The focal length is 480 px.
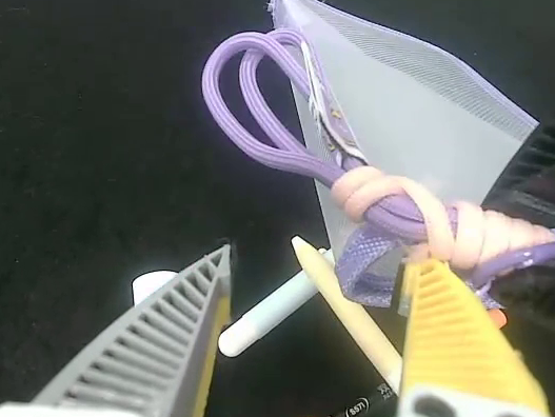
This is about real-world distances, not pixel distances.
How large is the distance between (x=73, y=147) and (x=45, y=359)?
0.110m

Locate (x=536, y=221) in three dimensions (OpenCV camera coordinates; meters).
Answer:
(0.064, 0.003, 0.117)

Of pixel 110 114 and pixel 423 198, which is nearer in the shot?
pixel 423 198

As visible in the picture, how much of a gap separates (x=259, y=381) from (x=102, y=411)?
0.138m

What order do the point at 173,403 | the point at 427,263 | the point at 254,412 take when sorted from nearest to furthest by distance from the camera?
the point at 173,403
the point at 427,263
the point at 254,412

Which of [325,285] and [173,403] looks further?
[325,285]

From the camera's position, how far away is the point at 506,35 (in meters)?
0.353

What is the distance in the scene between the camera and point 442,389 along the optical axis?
76 millimetres

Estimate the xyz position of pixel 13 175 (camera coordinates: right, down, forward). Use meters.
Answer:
(-0.133, -0.017, 0.243)

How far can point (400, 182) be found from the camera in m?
0.121

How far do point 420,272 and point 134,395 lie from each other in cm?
6.7

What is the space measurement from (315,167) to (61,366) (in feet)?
0.458

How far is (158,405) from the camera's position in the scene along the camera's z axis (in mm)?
81

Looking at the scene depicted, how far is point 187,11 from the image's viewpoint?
326 millimetres

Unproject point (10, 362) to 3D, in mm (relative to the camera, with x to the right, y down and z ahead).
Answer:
(-108, 62, 198)

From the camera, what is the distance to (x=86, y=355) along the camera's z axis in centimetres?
9.0

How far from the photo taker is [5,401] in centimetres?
19.1

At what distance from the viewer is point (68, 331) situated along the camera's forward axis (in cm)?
20.7

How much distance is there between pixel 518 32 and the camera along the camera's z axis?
1.171 ft

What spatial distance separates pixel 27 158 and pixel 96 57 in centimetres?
8.2

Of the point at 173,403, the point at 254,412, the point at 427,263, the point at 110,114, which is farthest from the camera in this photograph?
the point at 110,114

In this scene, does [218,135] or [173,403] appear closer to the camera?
[173,403]

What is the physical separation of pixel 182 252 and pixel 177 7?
186mm
